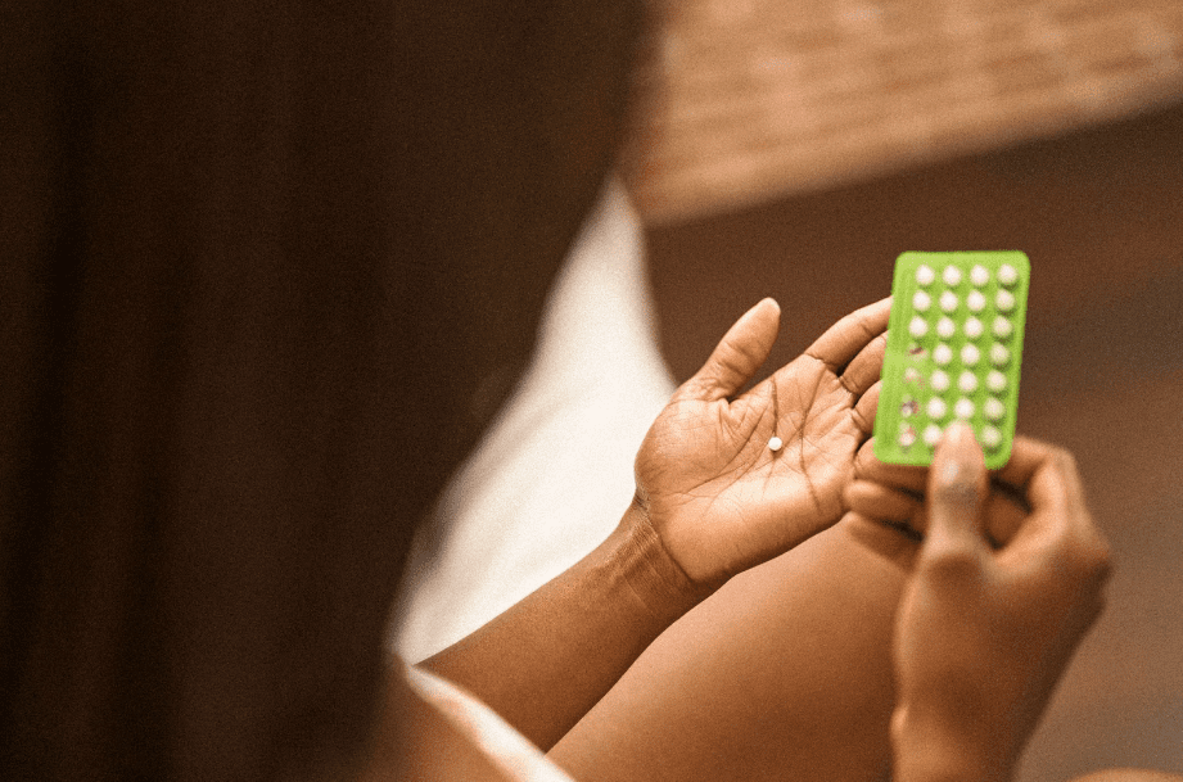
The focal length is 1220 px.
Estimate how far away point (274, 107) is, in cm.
43.2
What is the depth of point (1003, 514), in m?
0.538
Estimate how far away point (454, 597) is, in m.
0.742
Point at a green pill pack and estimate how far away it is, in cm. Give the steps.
Position in the image: (952, 353)
Edges: (926, 464), (975, 253)
Span in the image = sqrt((975 - 926)^2 + (464 - 253)^2) = 217 px
True span: about 10.0 cm
Distance from the camera = focal length * true span / span in the image = 1220 * 10.0 / 217 = 56.2 cm
